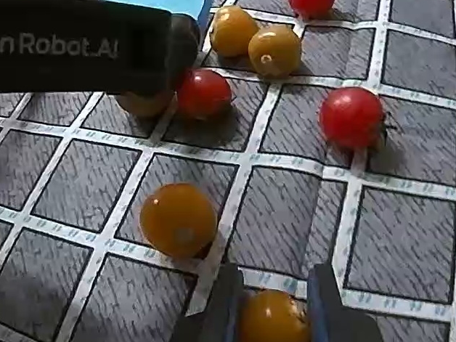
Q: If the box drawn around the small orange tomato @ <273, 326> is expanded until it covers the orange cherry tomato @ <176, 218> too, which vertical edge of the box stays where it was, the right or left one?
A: Right.
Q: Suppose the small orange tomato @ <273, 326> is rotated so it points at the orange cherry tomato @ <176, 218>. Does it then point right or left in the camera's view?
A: Left.
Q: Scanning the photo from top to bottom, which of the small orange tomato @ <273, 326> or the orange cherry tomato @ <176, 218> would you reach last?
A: The small orange tomato.
